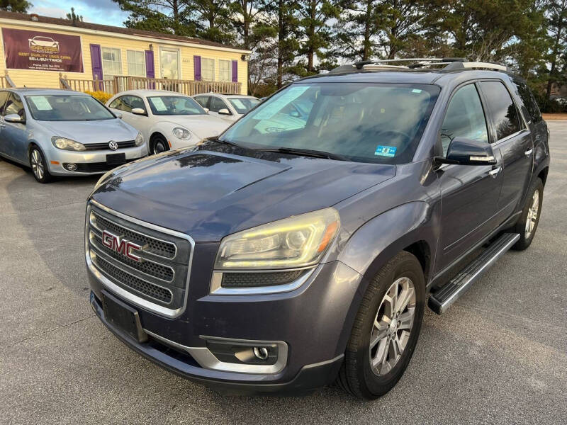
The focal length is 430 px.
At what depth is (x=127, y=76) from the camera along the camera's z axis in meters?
18.9

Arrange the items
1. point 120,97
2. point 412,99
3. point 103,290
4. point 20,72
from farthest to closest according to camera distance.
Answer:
1. point 20,72
2. point 120,97
3. point 412,99
4. point 103,290

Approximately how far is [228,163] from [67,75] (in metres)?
19.7

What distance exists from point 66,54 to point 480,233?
20311 millimetres

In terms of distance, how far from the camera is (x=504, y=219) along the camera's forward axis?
3.90 meters

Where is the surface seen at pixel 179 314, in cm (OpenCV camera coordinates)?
(-47, 46, 195)

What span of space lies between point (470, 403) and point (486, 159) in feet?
4.61

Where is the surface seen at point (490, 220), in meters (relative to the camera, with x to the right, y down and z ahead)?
(1.68, 0.07, 3.51)

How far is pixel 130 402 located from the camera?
2350 mm

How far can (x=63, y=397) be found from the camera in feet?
7.82

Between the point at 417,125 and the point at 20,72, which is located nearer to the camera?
the point at 417,125

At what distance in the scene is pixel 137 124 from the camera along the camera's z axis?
31.6 feet

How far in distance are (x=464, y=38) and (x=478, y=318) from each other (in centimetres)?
4174

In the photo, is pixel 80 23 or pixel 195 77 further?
pixel 195 77

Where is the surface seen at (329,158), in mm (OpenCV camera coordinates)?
(292, -342, 2734)

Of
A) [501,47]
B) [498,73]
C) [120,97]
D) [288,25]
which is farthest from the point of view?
[501,47]

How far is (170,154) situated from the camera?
3090 millimetres

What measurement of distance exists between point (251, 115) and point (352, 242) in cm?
207

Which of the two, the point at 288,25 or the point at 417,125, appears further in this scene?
the point at 288,25

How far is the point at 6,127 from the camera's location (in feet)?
26.4

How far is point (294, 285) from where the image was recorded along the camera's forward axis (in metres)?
1.88

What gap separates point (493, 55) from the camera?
121 ft

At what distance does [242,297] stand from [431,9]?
39.5m
